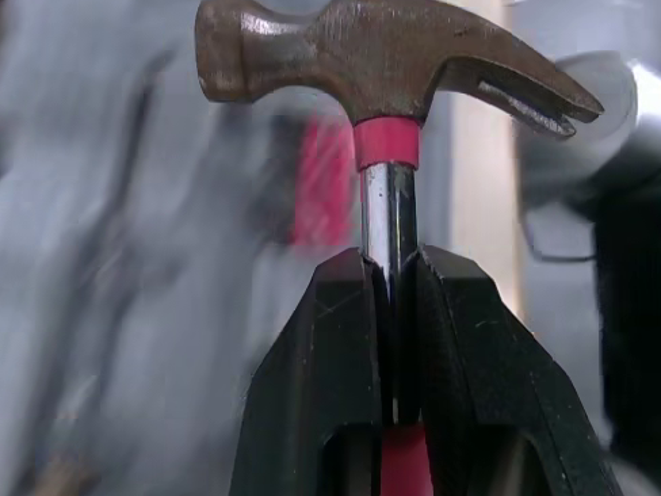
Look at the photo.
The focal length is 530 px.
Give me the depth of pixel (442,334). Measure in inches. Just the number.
2.7

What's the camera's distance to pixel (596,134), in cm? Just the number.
28.9

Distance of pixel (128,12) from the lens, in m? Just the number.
0.172

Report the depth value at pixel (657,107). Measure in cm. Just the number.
27.2

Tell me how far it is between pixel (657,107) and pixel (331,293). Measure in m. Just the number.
0.272

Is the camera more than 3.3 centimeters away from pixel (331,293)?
yes

